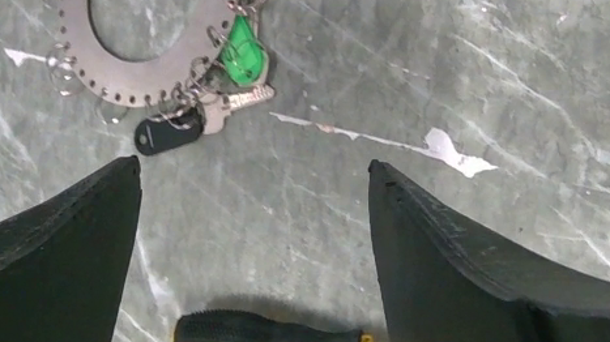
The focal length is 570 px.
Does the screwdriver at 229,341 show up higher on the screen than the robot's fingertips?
No.
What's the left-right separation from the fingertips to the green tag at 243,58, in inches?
Roughly 0.5 in to the left.
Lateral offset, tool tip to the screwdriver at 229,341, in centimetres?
Should be 1.6 cm to the left.
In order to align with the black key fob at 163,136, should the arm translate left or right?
Left, I think.
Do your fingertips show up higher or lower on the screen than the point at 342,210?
In the photo, the fingertips appear higher than the point at 342,210.
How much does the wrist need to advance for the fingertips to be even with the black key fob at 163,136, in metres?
The black key fob at 163,136 is 0.109 m ahead.
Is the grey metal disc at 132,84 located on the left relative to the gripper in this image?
yes
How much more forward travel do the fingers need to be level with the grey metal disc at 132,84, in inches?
The grey metal disc at 132,84 is 5.6 in ahead.
